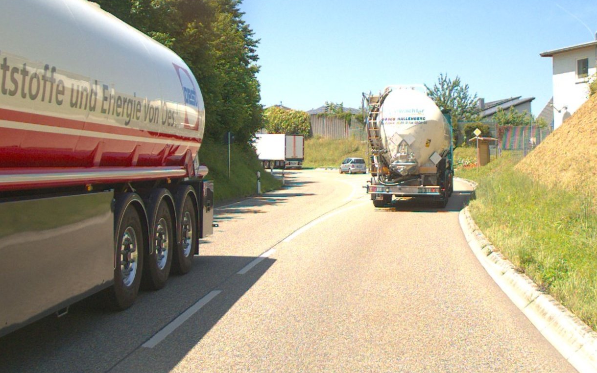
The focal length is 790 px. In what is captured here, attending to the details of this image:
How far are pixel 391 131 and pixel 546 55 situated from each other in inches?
875

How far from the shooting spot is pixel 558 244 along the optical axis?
11.4 meters

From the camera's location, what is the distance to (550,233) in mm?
13025

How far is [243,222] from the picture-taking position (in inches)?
793

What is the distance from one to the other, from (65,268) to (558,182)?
1549cm

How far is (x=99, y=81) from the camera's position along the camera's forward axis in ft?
24.3

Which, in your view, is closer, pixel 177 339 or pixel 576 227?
pixel 177 339

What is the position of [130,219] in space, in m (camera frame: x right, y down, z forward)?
(-1.68, 0.31, 8.01)

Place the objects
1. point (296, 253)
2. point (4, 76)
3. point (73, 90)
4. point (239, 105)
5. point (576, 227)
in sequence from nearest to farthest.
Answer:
point (4, 76) → point (73, 90) → point (576, 227) → point (296, 253) → point (239, 105)

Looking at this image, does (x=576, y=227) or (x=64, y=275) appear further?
(x=576, y=227)

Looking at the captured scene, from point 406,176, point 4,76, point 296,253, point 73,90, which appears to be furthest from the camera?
point 406,176

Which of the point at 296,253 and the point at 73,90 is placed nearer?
the point at 73,90

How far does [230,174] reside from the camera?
39.8 meters

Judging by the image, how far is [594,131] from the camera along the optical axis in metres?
23.1

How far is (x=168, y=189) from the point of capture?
9948 mm

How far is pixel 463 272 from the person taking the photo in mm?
10872

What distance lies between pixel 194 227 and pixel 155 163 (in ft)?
4.78

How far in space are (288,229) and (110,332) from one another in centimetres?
1102

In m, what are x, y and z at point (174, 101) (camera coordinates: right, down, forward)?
(-1.57, -1.03, 10.10)

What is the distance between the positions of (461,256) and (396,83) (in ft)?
43.0

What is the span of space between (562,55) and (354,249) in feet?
107

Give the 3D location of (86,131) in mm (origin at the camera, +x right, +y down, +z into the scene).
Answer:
(-1929, -478, 7287)

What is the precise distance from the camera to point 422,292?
30.3 ft
